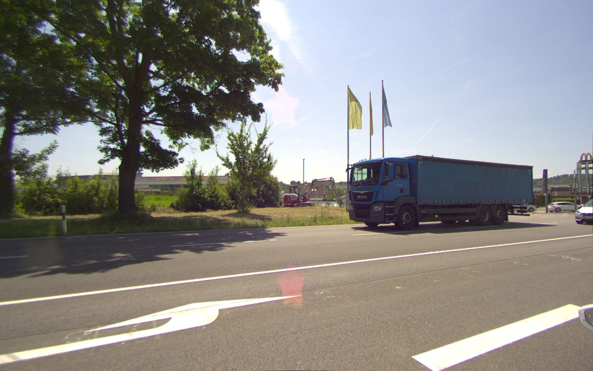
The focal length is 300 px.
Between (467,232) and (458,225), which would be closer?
(467,232)

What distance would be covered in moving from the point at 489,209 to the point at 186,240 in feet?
49.4

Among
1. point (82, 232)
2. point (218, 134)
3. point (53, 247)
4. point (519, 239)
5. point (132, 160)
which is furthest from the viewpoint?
point (218, 134)

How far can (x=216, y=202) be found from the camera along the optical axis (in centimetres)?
3064

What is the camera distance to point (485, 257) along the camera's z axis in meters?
6.59

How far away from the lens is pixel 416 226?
1329cm

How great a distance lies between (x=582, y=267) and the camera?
6023 millimetres

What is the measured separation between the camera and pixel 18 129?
16741mm

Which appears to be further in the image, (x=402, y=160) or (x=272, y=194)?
(x=272, y=194)

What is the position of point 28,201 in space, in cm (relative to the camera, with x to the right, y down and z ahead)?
(-1824, 90, 2055)

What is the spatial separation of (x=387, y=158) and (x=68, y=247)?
37.1ft

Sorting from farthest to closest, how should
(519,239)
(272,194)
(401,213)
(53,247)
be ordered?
1. (272,194)
2. (401,213)
3. (519,239)
4. (53,247)

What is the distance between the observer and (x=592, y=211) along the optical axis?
667 inches

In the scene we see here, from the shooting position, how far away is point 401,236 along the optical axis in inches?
389

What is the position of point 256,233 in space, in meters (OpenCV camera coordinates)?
(-1.45, 1.51, 10.43)

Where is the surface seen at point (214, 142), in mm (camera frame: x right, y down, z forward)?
(-5745, -2994, 20694)

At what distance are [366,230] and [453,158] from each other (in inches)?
240

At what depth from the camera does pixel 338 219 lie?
1650 centimetres

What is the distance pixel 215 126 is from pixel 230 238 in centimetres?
1362

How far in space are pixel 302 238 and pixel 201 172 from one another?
78.3 feet

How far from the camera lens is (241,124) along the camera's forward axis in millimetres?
20828

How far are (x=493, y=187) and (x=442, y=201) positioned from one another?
13.3 ft
